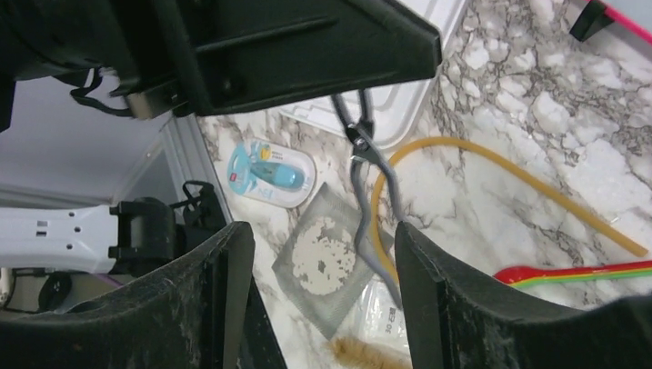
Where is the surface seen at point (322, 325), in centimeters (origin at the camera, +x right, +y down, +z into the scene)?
(-0.4, 14.9, 41.9)

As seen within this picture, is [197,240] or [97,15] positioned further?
[197,240]

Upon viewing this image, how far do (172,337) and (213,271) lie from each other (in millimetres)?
25

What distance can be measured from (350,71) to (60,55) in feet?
0.388

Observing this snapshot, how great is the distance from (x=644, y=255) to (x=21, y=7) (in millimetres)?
371

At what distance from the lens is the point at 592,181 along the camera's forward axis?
0.292 m

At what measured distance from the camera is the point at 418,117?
1.299 feet

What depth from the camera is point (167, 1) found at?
124 mm

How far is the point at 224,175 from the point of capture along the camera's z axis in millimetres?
582

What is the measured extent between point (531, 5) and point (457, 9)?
68 millimetres

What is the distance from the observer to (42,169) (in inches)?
26.63

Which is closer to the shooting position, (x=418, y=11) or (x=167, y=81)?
(x=167, y=81)

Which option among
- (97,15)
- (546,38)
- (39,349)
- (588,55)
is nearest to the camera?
(39,349)

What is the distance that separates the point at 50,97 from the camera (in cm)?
58.7

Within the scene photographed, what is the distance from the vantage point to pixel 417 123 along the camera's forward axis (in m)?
0.397

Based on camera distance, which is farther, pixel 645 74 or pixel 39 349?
pixel 645 74

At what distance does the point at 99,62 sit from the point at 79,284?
781 mm

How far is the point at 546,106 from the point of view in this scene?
1.061 ft

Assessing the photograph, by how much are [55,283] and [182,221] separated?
0.375 metres

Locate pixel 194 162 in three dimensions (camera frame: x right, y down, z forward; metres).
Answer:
(-0.211, -0.036, 0.636)

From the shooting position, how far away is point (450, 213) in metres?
0.357

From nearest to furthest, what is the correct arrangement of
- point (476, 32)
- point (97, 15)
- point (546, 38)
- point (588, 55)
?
1. point (97, 15)
2. point (588, 55)
3. point (546, 38)
4. point (476, 32)

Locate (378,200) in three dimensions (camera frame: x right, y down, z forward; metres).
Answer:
(0.055, 0.016, 0.407)
